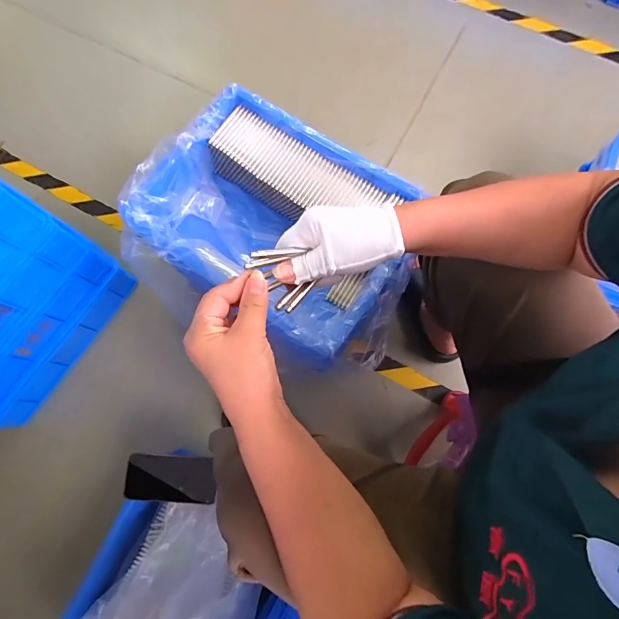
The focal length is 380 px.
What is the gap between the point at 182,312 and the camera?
0.68 metres

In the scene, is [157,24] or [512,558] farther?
[157,24]

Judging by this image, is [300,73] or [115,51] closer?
[115,51]

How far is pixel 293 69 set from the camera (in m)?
1.31

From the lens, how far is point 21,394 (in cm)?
77.3

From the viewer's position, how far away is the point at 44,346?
0.76 metres

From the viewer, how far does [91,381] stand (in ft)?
2.92

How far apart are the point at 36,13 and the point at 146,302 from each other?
1.05 meters

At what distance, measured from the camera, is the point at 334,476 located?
1.074 feet

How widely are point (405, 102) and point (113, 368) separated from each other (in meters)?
1.21

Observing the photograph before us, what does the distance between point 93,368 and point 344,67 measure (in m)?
1.18

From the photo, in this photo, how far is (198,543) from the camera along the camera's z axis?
2.107ft

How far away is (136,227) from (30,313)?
280mm

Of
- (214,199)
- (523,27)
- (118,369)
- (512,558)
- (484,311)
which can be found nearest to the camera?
(512,558)

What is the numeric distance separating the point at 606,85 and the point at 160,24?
134.0cm

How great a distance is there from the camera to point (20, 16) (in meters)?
1.18

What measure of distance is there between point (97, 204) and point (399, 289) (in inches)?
30.58

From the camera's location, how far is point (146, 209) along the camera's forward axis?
61.3 centimetres

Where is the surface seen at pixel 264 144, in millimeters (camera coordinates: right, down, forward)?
(-77, -281, 655)

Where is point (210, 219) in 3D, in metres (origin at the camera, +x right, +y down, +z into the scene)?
(-0.184, -0.166, 0.709)

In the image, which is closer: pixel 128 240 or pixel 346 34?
pixel 128 240

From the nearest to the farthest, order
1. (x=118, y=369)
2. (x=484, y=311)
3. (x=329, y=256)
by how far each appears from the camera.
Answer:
(x=329, y=256) → (x=484, y=311) → (x=118, y=369)

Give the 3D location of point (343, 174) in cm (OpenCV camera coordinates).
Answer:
(5.7, -22.5, 63.8)
